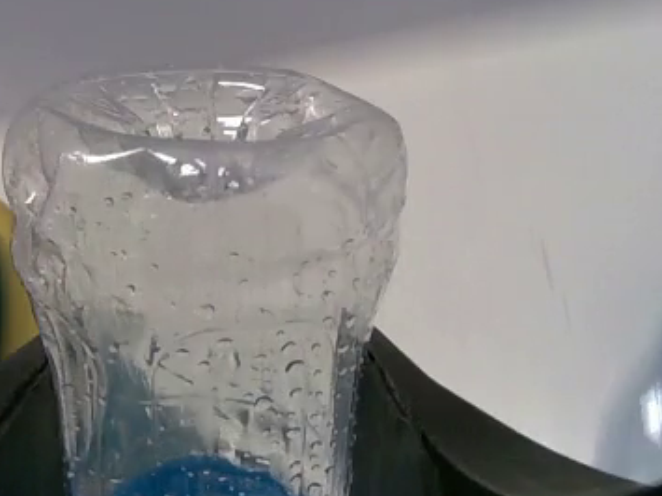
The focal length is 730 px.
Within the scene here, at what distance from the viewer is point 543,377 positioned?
47.0 centimetres

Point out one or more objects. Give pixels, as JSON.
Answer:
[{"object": "clear blue-labelled bottle", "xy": [206, 260]}]

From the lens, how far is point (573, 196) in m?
0.529

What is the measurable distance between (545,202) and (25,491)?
18.88 inches

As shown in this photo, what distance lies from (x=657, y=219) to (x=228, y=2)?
0.374 meters

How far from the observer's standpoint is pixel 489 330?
1.624 ft

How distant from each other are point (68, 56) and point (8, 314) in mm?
482

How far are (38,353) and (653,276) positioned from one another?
44.9cm

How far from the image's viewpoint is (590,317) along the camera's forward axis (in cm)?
48.3

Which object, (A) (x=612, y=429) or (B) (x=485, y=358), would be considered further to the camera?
(B) (x=485, y=358)

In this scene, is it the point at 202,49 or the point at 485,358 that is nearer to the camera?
the point at 485,358

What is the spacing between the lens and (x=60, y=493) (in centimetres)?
11.7

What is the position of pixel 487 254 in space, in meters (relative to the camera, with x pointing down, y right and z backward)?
(0.005, 0.107, -0.524)

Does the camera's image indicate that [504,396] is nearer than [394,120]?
Yes

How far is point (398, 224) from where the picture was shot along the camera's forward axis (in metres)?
0.554

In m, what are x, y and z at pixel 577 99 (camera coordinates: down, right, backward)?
(-0.111, 0.183, -0.570)

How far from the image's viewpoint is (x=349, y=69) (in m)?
0.647

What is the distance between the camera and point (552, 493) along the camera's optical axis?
66mm
